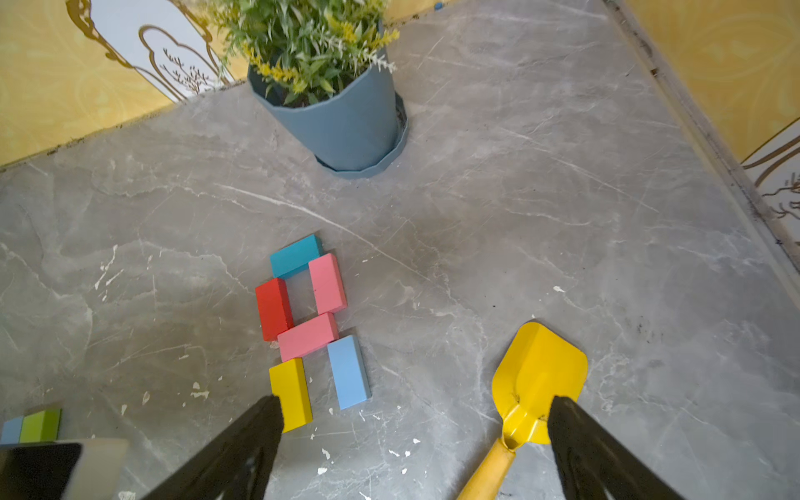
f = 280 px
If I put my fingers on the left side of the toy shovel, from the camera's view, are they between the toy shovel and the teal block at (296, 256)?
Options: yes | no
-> yes
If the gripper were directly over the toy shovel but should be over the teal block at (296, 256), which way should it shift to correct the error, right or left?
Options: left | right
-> left
